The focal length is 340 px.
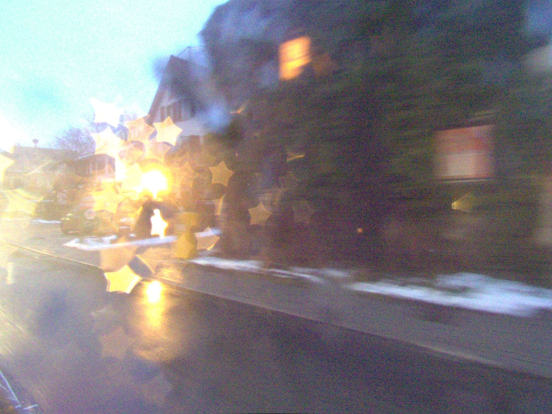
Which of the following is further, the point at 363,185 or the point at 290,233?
the point at 290,233

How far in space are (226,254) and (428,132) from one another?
17.4ft

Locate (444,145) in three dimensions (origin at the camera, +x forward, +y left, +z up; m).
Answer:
(6.27, -3.06, 1.08)

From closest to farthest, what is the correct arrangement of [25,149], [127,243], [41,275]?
[41,275], [127,243], [25,149]

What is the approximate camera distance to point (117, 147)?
3401 cm

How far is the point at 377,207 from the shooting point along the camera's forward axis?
5823mm

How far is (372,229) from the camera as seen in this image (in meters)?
5.85

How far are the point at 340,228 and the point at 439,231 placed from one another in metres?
2.04

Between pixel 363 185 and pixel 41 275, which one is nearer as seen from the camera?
pixel 363 185

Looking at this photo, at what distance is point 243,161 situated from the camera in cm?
869

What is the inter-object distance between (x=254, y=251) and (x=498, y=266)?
5077 mm

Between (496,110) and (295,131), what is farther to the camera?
(295,131)

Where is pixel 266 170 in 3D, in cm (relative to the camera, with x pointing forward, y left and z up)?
(895, 24, 93)

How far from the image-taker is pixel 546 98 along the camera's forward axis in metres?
5.66

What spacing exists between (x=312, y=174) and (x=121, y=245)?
33.3 ft

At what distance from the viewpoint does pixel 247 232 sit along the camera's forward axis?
28.3 ft

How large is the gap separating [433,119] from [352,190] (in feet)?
6.25

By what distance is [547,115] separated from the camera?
18.6 feet

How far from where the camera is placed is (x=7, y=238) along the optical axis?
753 inches

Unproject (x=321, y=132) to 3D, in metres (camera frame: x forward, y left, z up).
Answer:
(7.21, -0.94, 1.52)

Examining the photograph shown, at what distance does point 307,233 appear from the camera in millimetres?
7507

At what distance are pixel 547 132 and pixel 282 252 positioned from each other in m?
5.15

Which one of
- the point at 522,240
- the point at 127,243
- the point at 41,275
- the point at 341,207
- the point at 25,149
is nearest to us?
the point at 522,240
